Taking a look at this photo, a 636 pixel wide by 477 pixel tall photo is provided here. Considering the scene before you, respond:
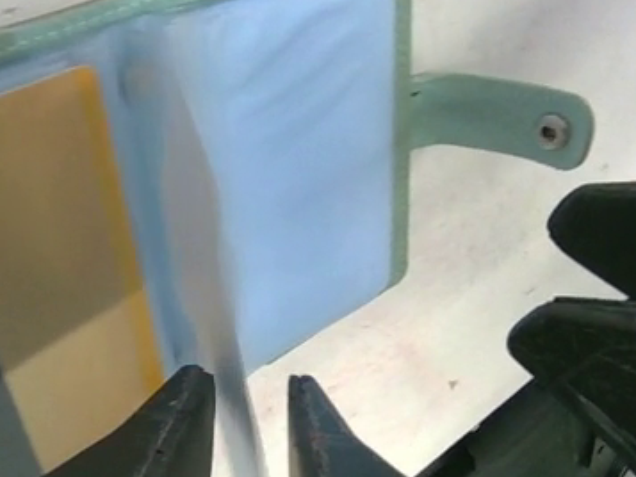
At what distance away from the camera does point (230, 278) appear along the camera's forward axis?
0.188 m

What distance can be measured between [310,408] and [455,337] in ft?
0.588

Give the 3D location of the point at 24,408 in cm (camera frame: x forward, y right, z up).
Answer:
(16.2, -6.4, -3.7)

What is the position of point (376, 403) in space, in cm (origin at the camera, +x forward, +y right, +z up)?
(26.9, 2.0, -5.8)

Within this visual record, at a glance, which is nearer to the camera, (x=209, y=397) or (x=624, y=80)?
(x=209, y=397)

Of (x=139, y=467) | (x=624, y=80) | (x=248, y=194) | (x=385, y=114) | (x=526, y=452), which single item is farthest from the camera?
(x=526, y=452)

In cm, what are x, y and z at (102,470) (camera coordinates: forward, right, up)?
(9.0, -2.6, -2.8)

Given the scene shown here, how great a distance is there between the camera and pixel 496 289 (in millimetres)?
297

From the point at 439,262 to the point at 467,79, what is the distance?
6.5cm

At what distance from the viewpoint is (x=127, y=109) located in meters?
0.153

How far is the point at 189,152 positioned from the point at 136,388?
58 mm

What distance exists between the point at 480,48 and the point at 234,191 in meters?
0.096

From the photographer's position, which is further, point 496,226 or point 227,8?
point 496,226

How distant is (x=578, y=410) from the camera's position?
0.138 m

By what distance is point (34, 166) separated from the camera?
0.144 metres

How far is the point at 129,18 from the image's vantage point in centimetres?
15.0

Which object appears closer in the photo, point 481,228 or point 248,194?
point 248,194

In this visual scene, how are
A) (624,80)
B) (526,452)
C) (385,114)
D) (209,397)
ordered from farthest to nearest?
(526,452) > (624,80) > (385,114) > (209,397)

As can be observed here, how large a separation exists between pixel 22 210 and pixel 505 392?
24.8cm

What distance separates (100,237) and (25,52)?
0.131ft

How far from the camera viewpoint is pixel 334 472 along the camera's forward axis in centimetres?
9.1

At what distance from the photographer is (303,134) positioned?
0.187 meters

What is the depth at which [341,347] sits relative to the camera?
243 millimetres
